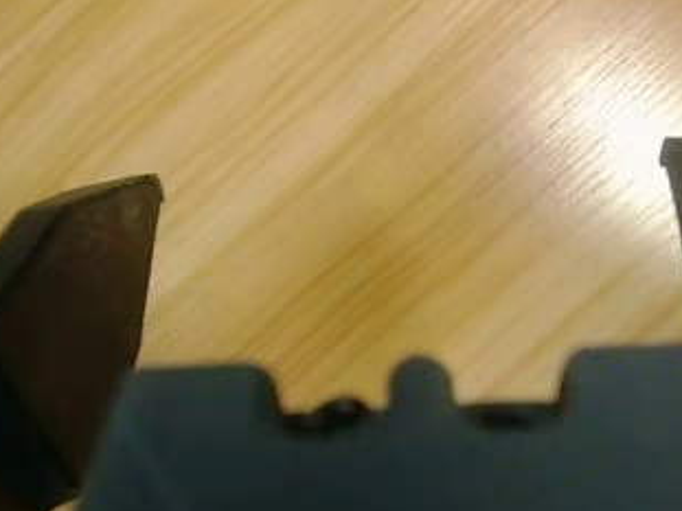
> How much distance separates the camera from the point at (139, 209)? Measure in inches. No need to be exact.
Its depth is about 5 in.
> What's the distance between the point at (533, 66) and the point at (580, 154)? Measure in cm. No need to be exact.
3 cm or so.
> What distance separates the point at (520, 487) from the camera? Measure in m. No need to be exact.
I'd say 0.05 m.
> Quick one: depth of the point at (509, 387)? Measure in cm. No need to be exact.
Approximately 22 cm.
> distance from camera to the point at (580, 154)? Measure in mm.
Around 214 mm.
